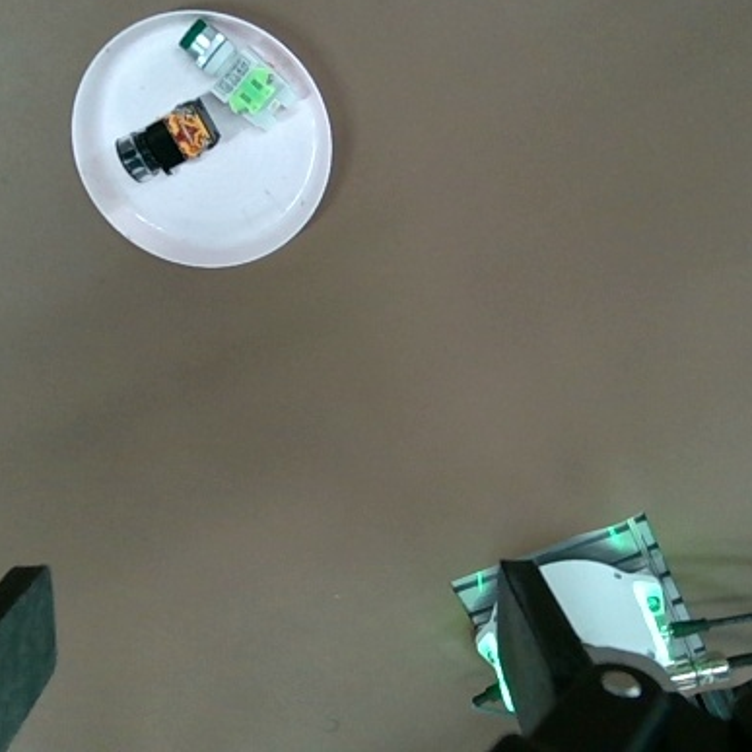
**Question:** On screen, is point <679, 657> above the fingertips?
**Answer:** No.

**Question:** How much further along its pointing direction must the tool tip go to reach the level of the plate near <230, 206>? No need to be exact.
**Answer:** 16 in or so.

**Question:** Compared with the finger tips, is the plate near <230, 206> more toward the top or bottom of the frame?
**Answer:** The plate near <230, 206> is nearer the top of the frame than the finger tips.

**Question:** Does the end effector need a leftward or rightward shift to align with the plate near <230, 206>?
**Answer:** Left.

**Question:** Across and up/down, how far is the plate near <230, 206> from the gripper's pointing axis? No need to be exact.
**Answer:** You'd move 3 in left and 4 in up.

